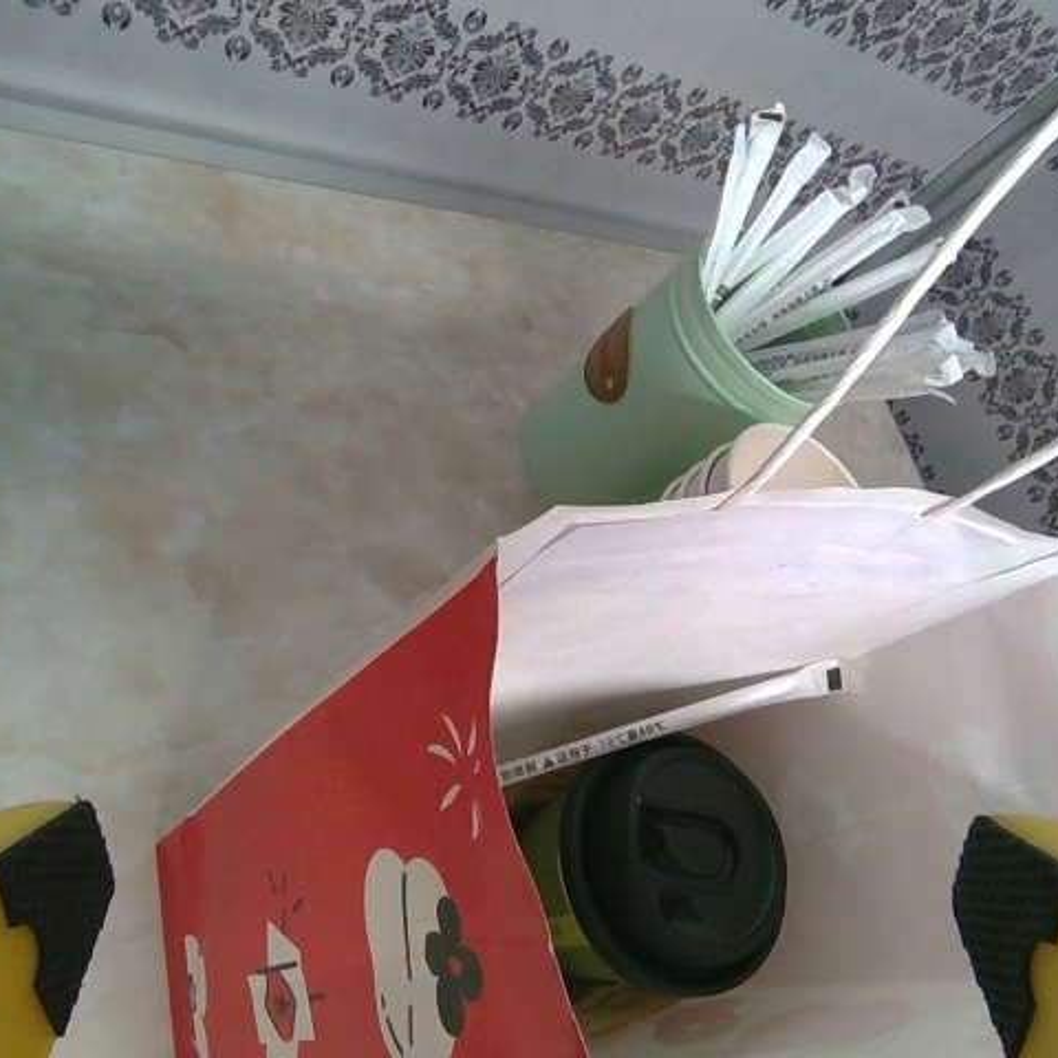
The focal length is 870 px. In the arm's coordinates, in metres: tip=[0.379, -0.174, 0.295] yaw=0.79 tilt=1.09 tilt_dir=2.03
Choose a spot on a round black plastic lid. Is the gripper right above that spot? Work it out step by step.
Round black plastic lid: at (668, 838)
Where the gripper would land: (102, 986)
Gap right in the picture: about 0.147 m
Gap up in the picture: about 0.045 m
Picture right, in the arm's axes = (cos(yaw), sin(yaw)) = (cos(0.79), sin(0.79)) = (0.704, 0.710)
Picture up, in the arm's axes = (-sin(yaw), cos(yaw)) = (-0.710, 0.704)
Move = gap right * picture right + gap up * picture up = 0.147 * (0.704, 0.710) + 0.045 * (-0.710, 0.704) = (0.072, 0.136) m
Target = tip + move = (0.379, -0.174) + (0.072, 0.136) = (0.451, -0.038) m
Length of the move = sqrt(0.072^2 + 0.136^2) = 0.154 m
Lined up (within 0.02 m)? 0.154 >= 0.02, so no
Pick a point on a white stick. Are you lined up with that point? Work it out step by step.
White stick: at (827, 677)
Where the gripper would land: (102, 986)
Gap right in the picture: about 0.196 m
Gap up in the picture: about 0.101 m
Picture right, in the arm's axes = (cos(yaw), sin(yaw)) = (cos(0.79), sin(0.79)) = (0.704, 0.710)
Picture up, in the arm's axes = (-sin(yaw), cos(yaw)) = (-0.710, 0.704)
Move = gap right * picture right + gap up * picture up = 0.196 * (0.704, 0.710) + 0.101 * (-0.710, 0.704) = (0.066, 0.210) m
Target = tip + move = (0.379, -0.174) + (0.066, 0.210) = (0.445, 0.036) m
Length of the move = sqrt(0.066^2 + 0.210^2) = 0.220 m
Lined up (within 0.02 m)? 0.220 >= 0.02, so no
